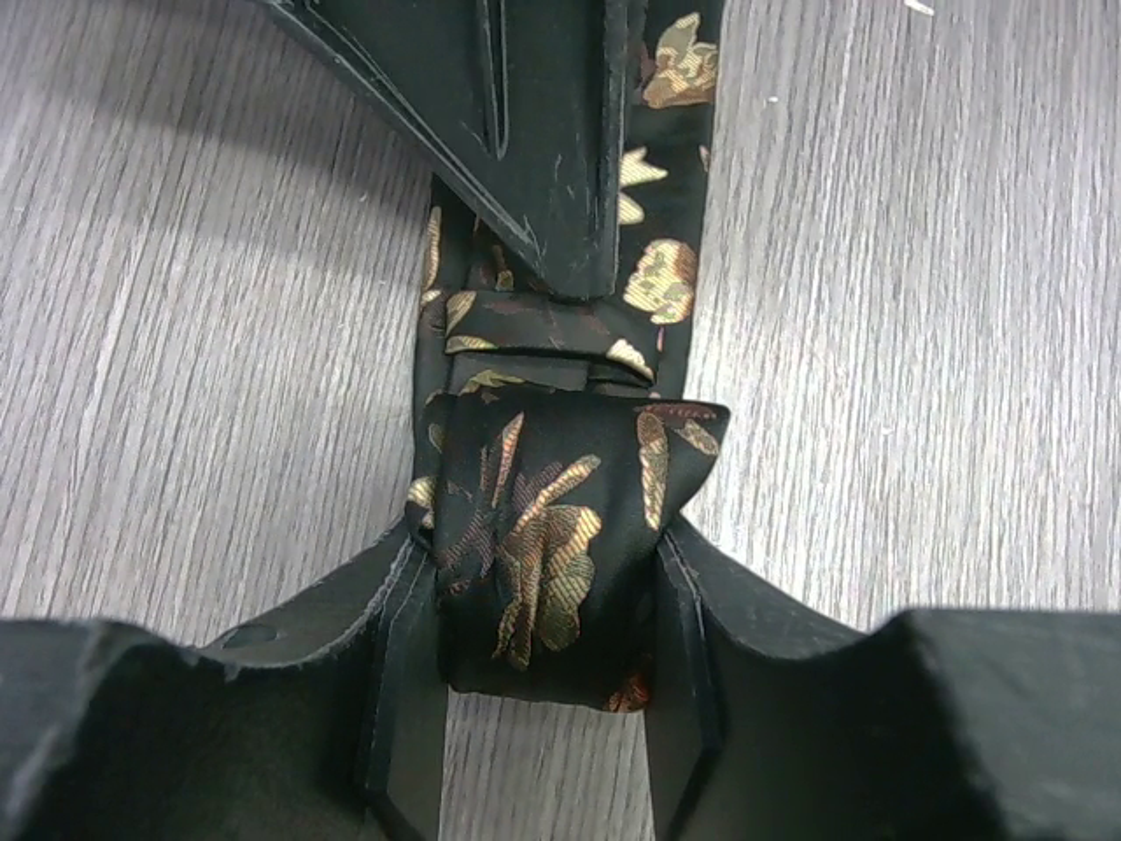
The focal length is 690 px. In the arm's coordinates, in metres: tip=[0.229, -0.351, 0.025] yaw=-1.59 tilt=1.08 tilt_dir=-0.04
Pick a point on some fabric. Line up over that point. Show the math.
Fabric: pixel (563, 447)
Where the gripper would land: (546, 508)
Gap right in the image ≈ 0.002 m
Gap up in the image ≈ 0.008 m
Image right, in the arm's axes = (cos(yaw), sin(yaw)) = (cos(-1.59), sin(-1.59)) = (-0.019, -1.000)
Image up, in the arm's axes = (-sin(yaw), cos(yaw)) = (1.000, -0.019)
Move = gap right × image right + gap up × image up = 0.002 × (-0.019, -1.000) + 0.008 × (1.000, -0.019) = (0.008, -0.002) m
Target = tip + move = (0.229, -0.351) + (0.008, -0.002) = (0.237, -0.353) m
Length of the move = √(0.008² + (-0.002)²) = 0.008 m
Lined up already (within 0.02 m)? 0.008 < 0.02, so yes
